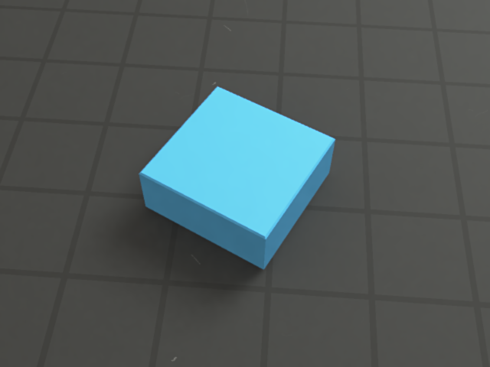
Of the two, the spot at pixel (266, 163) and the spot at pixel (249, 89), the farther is the spot at pixel (249, 89).
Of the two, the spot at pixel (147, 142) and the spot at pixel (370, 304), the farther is the spot at pixel (147, 142).
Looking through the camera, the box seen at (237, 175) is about 283 millimeters away.
